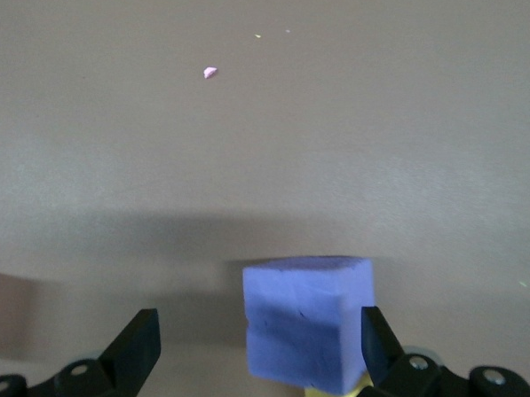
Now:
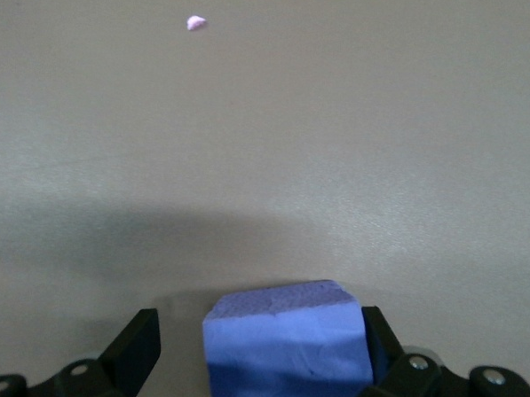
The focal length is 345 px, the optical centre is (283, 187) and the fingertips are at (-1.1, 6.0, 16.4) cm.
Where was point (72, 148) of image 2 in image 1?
[134, 177]
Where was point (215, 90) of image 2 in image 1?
[230, 121]
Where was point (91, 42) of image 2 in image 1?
[137, 98]
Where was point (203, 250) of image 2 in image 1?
[236, 240]
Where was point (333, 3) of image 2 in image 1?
[312, 41]
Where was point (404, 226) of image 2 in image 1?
[383, 207]
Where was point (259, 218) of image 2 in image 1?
[274, 213]
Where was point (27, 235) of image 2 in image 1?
[113, 241]
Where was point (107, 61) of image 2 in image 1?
[150, 110]
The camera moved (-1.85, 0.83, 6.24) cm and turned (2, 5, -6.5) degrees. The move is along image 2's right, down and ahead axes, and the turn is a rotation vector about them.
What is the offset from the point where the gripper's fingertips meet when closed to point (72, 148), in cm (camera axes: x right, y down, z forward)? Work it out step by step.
Match in image 1: (134, 177)
Lens distortion: small
Corrected for the turn = (134, 177) rotated by (-2, -5, 6.5) degrees = (99, 170)
Disparity in x = 99 - 72 = 27 px
Pixels from centre = 99 - 283 = -184 px
Depth = (focal length * move right - pixels from centre * move ahead) / disparity = (345 * (-1.85) - (-184) * 6.24) / 27 = (-638.25 - (-1148.16)) / 27 = 509.91 / 27 = 18.9 cm
Right of the camera ~ -11.7 cm
Down from the camera ~ -2.2 cm
From the fingertips = (right, down, depth) - fingertips = (-11.7, -2.2, 18.9) - (-1.1, 6.0, 16.4) = (-10.6, -8.2, 2.5) cm
Would the fingertips close on that exact spot? no
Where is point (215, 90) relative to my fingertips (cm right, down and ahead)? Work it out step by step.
Match in image 1: (230, 121)
Lens distortion: small
Corrected for the turn = (230, 121) rotated by (-2, -5, 6.5) degrees = (206, 125)
Disparity in y = 125 - 90 = 35 px
Pixels from centre = 125 - 187 = -62 px
Depth = (focal length * move down - pixels from centre * move ahead) / disparity = (345 * 0.83 - (-62) * 6.24) / 35 = (286.35 - (-386.88)) / 35 = 673.23 / 35 = 19.2 cm
Right of the camera = (x - centre x) * depth / focal length = (215 - 283) * 19.2 / 345 = -3.8 cm
Down from the camera = (y - centre y) * depth / focal length = (90 - 187) * 19.2 / 345 = -5.4 cm
From the fingertips = (right, down, depth) - fingertips = (-3.8, -5.4, 19.2) - (-1.1, 6.0, 16.4) = (-2.7, -11.4, 2.8) cm
Would the fingertips close on that exact spot? no
